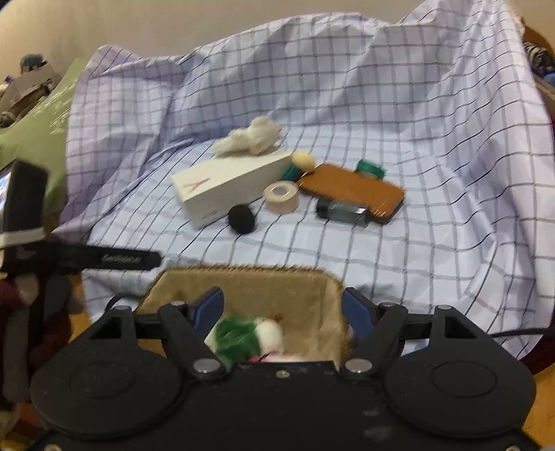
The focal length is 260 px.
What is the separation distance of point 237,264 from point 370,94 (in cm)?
41.9

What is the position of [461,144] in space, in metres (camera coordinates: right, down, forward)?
(0.300, -0.146, 0.346)

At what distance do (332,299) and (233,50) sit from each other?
548mm

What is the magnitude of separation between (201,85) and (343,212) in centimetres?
45.8

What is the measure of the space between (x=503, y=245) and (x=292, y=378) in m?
0.313

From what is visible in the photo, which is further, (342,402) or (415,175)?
(415,175)

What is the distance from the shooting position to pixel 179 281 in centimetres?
31.8

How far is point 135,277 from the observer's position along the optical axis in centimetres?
33.1

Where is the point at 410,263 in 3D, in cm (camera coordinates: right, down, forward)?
(14.7, 3.9, 27.7)

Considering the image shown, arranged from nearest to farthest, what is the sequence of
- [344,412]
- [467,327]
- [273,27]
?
[344,412], [467,327], [273,27]

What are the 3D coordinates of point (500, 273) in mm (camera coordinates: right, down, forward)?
(233, 47, 206)

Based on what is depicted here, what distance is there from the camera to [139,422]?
0.034 meters

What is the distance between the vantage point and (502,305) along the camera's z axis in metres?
0.196

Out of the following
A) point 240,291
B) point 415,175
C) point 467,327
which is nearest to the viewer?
point 467,327

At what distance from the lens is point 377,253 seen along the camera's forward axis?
29.1cm

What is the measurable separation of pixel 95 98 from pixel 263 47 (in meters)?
0.425

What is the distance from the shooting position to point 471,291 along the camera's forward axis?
8.45 inches

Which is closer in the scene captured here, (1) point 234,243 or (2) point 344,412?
(2) point 344,412

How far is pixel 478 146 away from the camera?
0.300 meters

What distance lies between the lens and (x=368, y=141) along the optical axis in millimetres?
498

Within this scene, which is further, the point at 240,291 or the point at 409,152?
the point at 409,152

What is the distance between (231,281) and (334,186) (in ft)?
0.651

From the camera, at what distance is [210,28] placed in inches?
19.10
